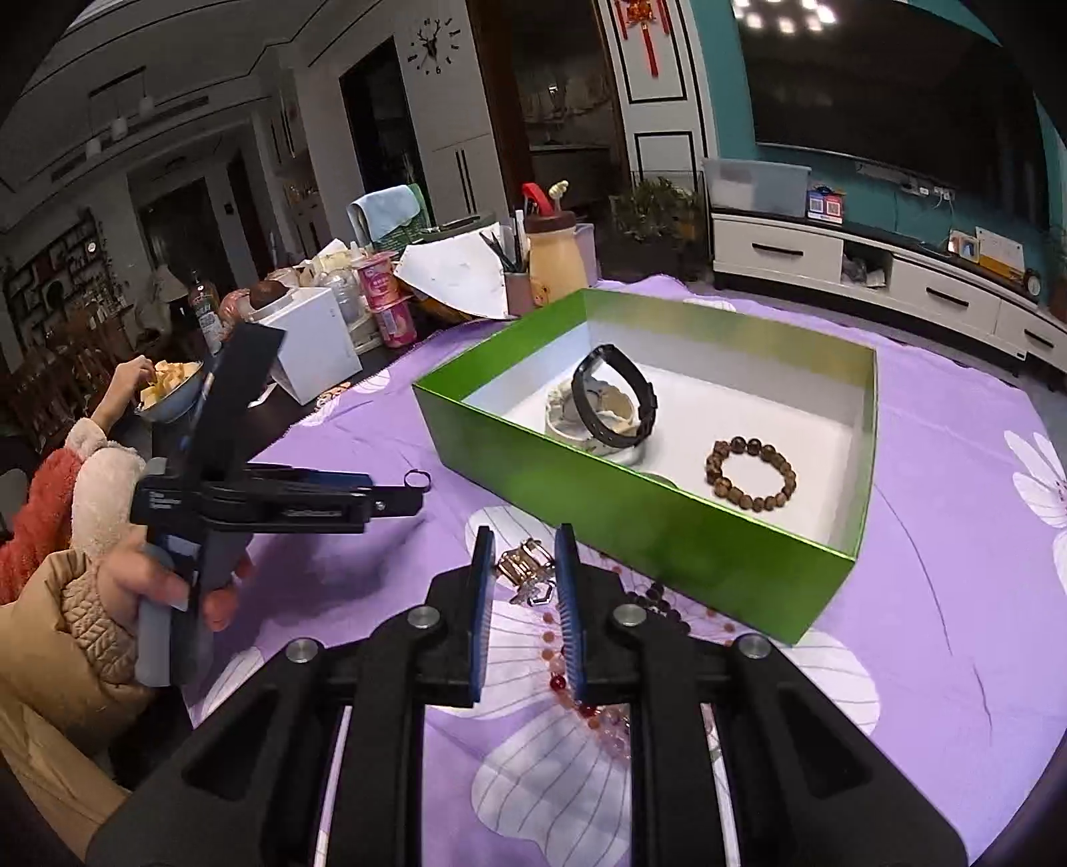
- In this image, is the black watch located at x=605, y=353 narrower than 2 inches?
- Nope.
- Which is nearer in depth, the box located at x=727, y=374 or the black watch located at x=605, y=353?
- Closer: the black watch
